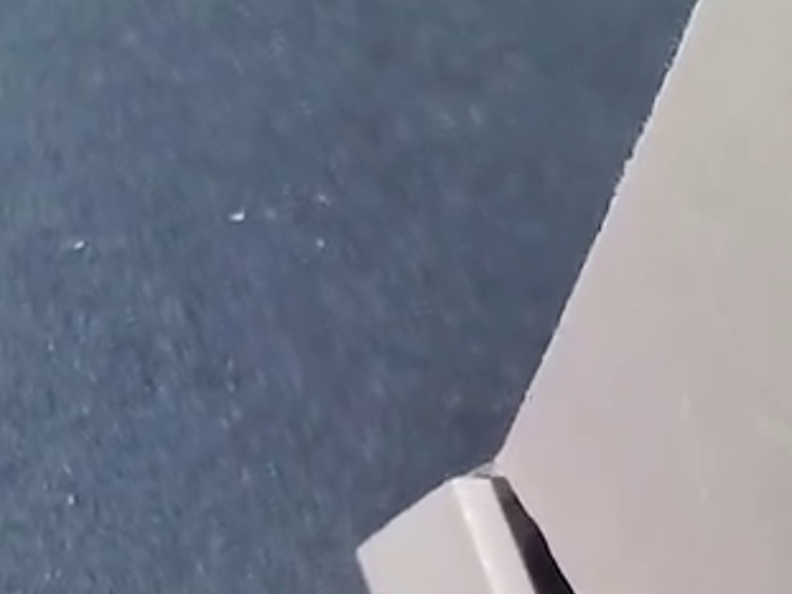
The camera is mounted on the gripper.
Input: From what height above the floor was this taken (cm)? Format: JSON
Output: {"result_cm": 28.5}
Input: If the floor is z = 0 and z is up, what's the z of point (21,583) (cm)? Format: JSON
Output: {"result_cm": 0.0}
